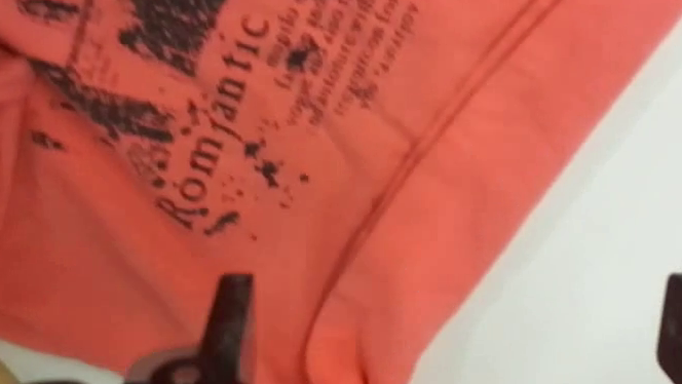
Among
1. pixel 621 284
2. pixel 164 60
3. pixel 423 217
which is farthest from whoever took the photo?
pixel 621 284

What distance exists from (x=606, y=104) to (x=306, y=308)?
157 mm

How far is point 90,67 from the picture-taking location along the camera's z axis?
0.297m

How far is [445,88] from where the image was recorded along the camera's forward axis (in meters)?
0.310

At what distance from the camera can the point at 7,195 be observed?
1.035 feet

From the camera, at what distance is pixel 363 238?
32.8 centimetres

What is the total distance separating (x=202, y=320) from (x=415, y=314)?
0.315ft

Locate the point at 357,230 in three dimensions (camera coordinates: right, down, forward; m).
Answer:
(0.007, 0.017, 0.331)

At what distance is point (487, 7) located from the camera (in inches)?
11.73

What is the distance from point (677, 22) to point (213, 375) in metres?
0.277

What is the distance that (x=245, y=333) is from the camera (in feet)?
0.443

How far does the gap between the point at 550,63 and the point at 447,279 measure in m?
0.105

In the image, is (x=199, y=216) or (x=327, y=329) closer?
(x=199, y=216)

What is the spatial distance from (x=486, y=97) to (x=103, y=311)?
0.202m

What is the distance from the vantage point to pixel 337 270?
33.9 centimetres

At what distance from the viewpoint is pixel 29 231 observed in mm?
326

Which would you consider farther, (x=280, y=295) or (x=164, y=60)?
(x=280, y=295)

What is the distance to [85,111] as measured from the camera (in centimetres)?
29.6

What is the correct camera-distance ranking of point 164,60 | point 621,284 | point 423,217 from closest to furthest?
1. point 164,60
2. point 423,217
3. point 621,284

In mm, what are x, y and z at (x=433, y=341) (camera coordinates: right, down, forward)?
(47, 77, 387)

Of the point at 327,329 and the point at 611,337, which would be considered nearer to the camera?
the point at 327,329

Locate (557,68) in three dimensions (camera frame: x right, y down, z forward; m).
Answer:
(0.086, -0.049, 0.306)

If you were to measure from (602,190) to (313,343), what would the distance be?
151mm
